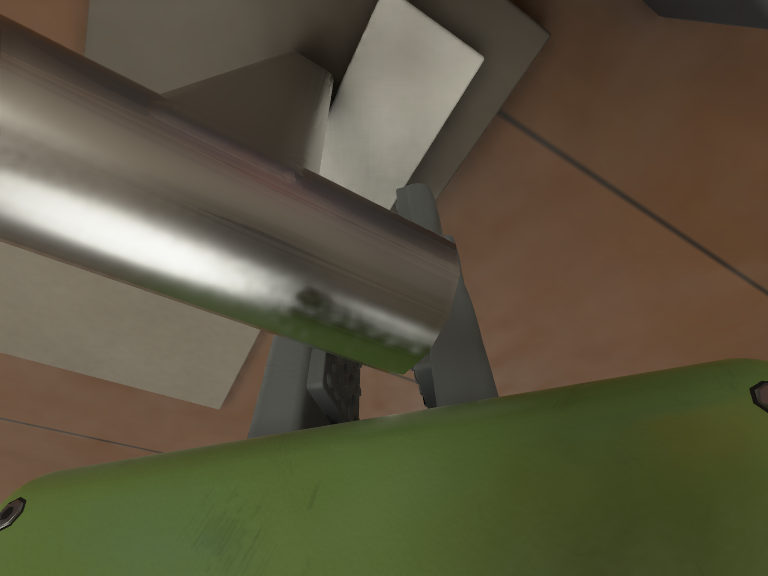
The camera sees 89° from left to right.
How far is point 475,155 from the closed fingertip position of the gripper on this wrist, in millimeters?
41

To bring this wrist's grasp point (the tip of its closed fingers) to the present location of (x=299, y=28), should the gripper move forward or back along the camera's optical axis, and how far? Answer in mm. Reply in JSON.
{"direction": "back", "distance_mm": 28}

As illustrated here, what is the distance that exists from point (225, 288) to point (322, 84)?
7.2 cm

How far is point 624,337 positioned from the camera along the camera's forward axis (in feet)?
0.696

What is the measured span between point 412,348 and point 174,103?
0.091 feet

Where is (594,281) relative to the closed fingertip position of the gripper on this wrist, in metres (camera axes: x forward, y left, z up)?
(0.044, -0.103, -0.029)

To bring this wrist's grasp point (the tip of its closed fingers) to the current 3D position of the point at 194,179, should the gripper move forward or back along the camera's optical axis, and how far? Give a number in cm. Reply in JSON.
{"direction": "back", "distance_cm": 11.5}

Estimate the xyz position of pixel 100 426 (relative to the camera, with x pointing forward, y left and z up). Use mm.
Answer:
(241, 175, -86)

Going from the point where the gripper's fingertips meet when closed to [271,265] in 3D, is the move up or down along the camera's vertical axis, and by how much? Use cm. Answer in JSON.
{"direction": "down", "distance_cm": 3.0}

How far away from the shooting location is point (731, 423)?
3.8cm

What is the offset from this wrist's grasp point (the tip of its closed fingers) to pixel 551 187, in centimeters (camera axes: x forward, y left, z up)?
(1.3, -6.9, 0.8)

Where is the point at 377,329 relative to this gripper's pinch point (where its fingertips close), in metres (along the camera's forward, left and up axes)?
(-0.109, -0.002, -0.036)

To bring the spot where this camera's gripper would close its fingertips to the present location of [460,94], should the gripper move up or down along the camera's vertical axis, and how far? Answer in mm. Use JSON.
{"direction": "up", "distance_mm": 29}

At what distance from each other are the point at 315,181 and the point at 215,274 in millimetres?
11

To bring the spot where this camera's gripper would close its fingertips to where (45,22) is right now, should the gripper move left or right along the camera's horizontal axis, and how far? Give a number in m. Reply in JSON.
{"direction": "left", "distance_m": 0.099}

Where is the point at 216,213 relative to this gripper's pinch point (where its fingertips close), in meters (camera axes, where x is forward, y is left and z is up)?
(-0.115, 0.010, -0.027)

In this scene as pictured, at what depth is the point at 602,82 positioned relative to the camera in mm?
133

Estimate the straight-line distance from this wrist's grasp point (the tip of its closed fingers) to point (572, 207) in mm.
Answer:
83

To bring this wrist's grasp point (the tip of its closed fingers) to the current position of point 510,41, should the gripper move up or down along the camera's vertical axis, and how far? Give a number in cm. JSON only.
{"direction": "up", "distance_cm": 4.3}

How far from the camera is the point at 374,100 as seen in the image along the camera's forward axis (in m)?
0.123
